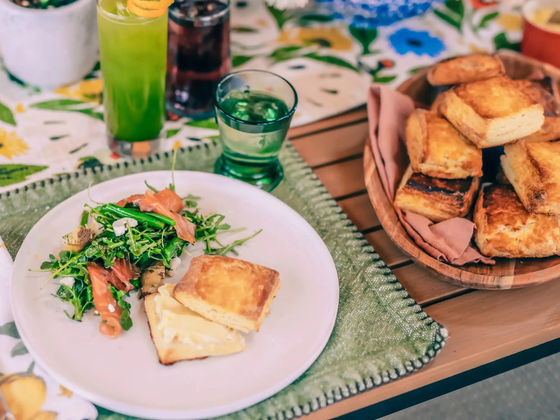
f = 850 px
### Give me the range from the camera to the white ceramic planter. [centimetres] No need to be exact. Leave out the unit.
81

### How long does the green glass tumbler measure from end to end, in centimetres? No need to be exact. Leave out the unit.
10

### The green glass tumbler — how wide is it in reality, in centimetres? No need to be exact. Leave out the unit.
6

